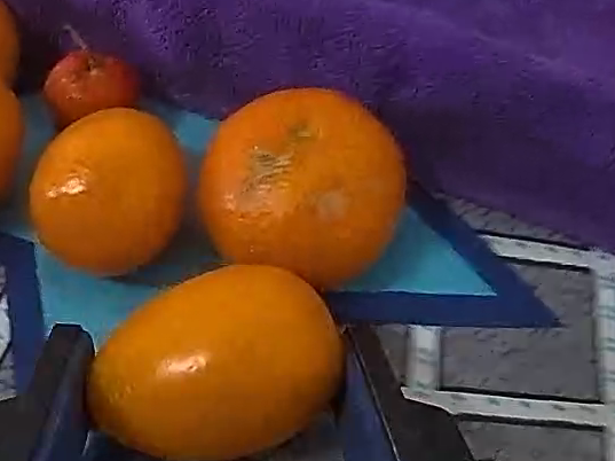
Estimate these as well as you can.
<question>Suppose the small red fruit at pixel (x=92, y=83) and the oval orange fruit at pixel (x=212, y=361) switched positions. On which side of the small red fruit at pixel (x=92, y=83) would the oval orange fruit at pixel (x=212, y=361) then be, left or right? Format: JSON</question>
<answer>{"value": "left"}</answer>
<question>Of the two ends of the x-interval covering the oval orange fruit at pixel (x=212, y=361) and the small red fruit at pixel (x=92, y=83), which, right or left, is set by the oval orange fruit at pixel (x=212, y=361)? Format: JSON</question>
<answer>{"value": "right"}</answer>
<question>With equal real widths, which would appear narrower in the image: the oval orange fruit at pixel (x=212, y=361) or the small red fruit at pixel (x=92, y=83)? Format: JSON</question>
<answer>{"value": "the small red fruit"}</answer>
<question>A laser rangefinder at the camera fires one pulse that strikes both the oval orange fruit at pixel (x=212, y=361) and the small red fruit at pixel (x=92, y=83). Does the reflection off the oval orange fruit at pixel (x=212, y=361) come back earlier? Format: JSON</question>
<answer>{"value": "yes"}</answer>
